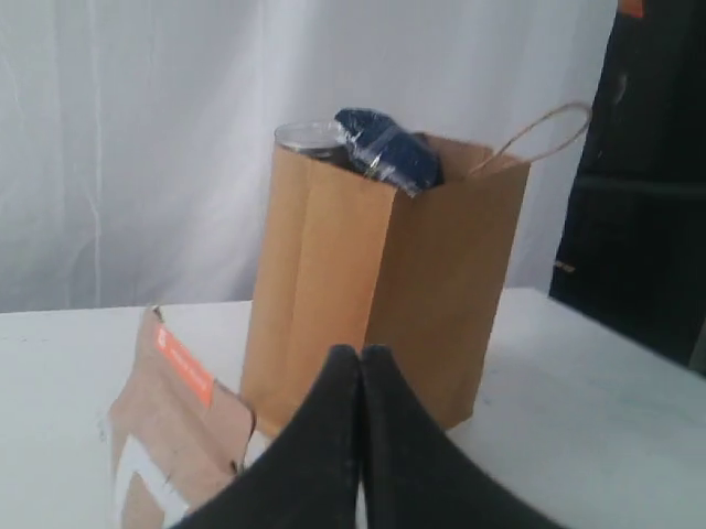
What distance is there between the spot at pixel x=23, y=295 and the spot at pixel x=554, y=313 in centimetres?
Roughly 84.4 centimeters in a straight line.
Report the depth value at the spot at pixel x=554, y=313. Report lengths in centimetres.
The camera is 97.6 centimeters from the spot at pixel x=554, y=313.
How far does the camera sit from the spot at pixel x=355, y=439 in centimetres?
Around 8.4 centimeters.
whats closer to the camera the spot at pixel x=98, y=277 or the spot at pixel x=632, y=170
That's the spot at pixel x=98, y=277.
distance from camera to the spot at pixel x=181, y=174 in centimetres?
Maybe 80.0 centimeters.
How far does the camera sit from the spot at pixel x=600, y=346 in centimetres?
Roughly 85.7 centimeters from the viewpoint.
